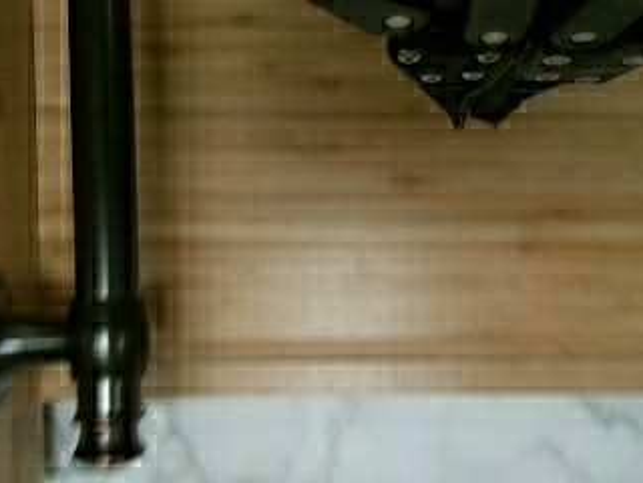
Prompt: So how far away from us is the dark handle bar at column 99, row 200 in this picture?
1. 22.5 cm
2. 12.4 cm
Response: 1.

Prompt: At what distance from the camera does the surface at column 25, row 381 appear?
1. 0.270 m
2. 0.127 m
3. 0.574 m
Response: 1.

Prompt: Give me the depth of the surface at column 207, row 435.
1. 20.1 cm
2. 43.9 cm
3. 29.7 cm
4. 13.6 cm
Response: 3.

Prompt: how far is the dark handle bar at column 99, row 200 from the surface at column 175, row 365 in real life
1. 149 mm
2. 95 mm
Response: 2.

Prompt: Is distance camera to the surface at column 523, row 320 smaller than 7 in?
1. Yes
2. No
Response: 2.

